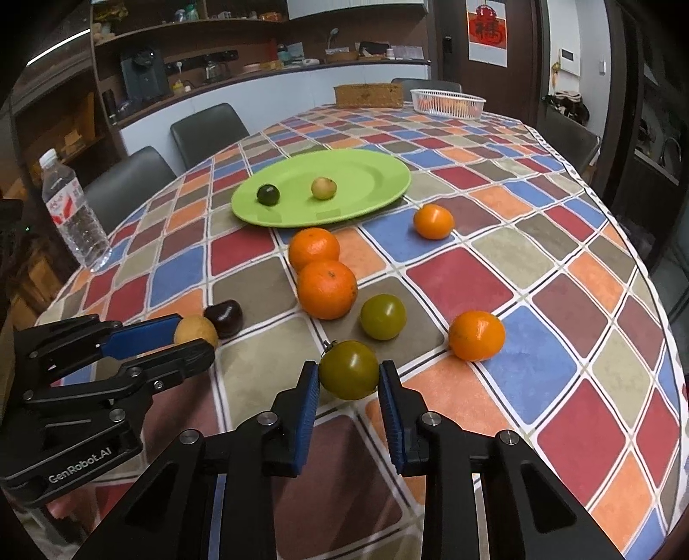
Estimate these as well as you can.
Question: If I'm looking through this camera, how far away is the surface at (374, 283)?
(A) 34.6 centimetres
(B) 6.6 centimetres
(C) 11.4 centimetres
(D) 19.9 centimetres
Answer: D

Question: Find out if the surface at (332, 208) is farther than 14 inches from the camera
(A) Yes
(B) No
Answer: B

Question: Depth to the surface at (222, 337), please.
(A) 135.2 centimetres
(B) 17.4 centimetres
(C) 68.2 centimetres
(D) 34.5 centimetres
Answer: B

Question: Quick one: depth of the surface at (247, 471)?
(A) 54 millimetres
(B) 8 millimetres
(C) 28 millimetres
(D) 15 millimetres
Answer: A

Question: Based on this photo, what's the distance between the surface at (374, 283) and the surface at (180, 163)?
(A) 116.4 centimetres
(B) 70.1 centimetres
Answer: A

